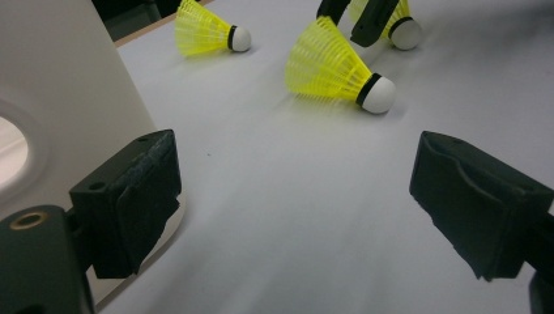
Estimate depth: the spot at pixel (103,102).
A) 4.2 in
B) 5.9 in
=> A) 4.2 in
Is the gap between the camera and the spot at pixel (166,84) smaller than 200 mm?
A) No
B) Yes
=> A) No
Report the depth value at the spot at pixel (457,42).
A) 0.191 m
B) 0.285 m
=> B) 0.285 m
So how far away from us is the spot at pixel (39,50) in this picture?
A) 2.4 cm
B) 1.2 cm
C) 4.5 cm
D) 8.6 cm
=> D) 8.6 cm
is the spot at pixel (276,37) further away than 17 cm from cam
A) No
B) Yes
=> B) Yes
